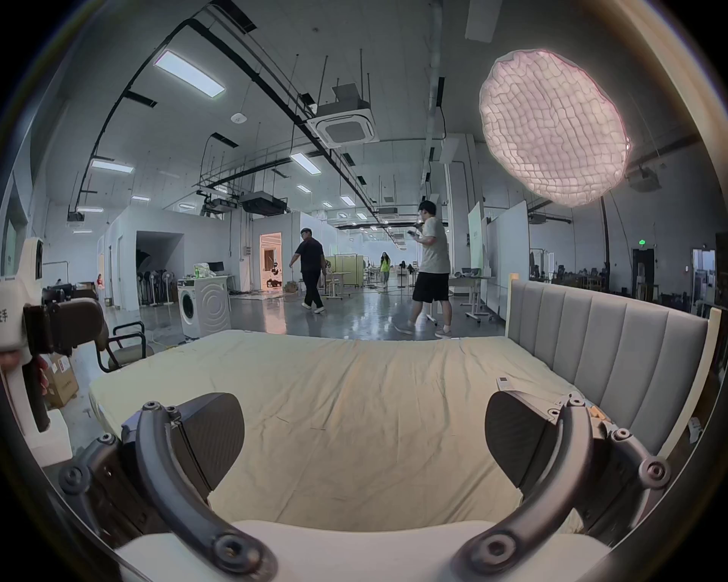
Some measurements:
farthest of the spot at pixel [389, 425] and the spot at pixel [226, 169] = the spot at pixel [226, 169]
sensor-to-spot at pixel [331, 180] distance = 7.16m
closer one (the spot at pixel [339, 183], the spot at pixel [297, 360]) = the spot at pixel [297, 360]
